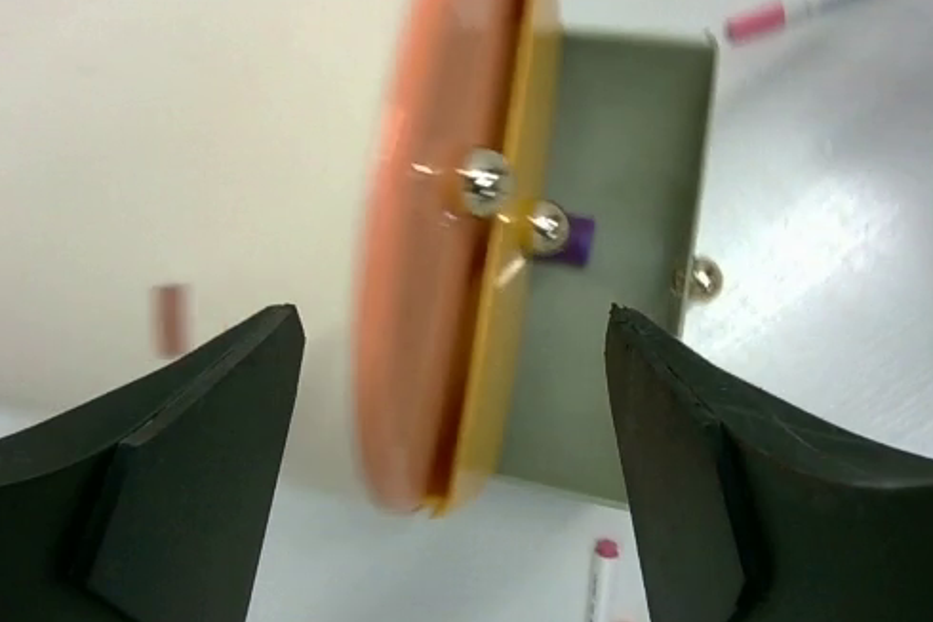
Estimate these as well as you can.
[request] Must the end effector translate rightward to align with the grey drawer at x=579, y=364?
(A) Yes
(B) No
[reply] (A)
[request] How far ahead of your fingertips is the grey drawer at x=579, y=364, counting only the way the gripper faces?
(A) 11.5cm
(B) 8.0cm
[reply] (A)
